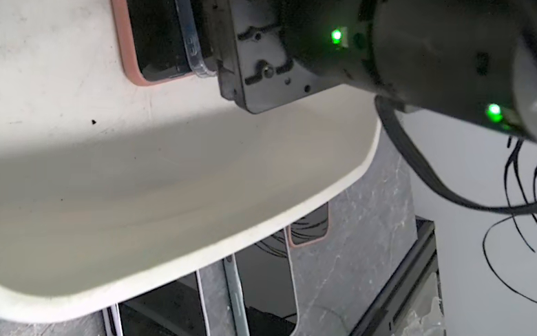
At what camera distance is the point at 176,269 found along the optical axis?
0.19 meters

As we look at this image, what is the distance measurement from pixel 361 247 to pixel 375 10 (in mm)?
427

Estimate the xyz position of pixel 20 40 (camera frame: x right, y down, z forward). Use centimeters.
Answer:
(-12.1, -5.9, 20.1)

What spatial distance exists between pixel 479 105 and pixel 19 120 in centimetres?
18.3

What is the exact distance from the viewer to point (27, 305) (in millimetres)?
132

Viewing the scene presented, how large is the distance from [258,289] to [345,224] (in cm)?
18.3

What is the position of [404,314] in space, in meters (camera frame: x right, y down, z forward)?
(0.152, 0.166, 0.654)

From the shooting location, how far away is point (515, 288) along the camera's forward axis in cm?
75.6

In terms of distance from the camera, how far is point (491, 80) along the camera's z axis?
0.13 meters

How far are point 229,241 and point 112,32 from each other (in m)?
0.13

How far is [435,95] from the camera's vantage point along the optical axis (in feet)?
0.48

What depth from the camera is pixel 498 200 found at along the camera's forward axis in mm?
728

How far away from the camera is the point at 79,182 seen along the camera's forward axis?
0.23 meters

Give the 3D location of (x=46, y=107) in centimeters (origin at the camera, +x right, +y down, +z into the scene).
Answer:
(-11.3, -2.8, 21.6)

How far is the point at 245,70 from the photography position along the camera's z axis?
21.3 cm

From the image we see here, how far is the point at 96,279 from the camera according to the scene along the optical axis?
0.16 meters
